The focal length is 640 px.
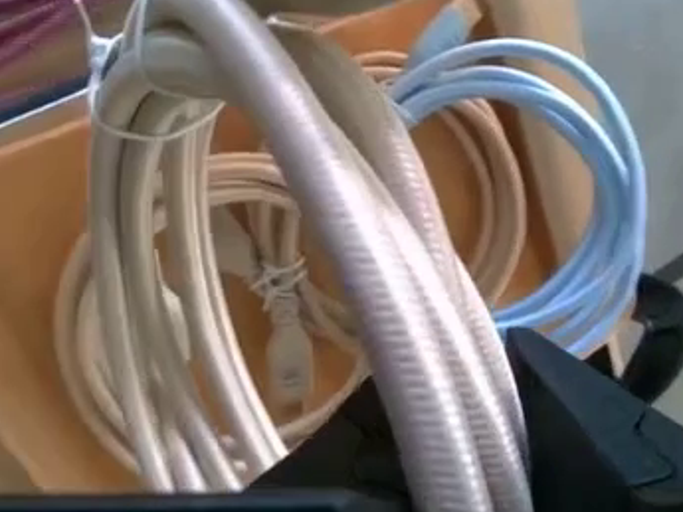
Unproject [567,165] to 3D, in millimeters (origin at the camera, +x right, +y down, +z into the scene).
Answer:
(114, -46, 311)

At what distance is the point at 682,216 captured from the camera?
1.71 metres

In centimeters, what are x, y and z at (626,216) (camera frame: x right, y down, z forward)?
(12.3, -1.7, 26.4)

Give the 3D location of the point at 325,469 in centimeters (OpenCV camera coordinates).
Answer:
(-0.1, 2.0, 6.2)

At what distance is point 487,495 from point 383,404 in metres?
0.01

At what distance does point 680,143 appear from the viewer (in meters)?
1.63

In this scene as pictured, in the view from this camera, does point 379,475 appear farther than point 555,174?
No

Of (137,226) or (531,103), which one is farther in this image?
(531,103)

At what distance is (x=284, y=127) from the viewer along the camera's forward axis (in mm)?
75

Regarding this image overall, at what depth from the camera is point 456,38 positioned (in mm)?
271

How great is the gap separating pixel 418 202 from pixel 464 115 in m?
0.23

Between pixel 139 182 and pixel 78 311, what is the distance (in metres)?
0.16

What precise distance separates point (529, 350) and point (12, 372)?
24.0cm

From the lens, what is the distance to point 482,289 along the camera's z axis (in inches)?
12.74

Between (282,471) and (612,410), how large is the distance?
3.8cm

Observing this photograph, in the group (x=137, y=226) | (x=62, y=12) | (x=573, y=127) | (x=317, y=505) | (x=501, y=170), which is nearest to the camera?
(x=317, y=505)

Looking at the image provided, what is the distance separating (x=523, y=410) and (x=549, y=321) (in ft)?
0.67

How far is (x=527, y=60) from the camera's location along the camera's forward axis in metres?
0.27

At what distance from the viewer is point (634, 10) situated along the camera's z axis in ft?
4.80

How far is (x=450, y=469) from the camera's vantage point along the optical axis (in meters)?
0.07

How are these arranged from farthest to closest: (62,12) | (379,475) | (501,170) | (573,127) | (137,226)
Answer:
(501,170), (573,127), (62,12), (137,226), (379,475)

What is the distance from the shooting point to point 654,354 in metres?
0.37
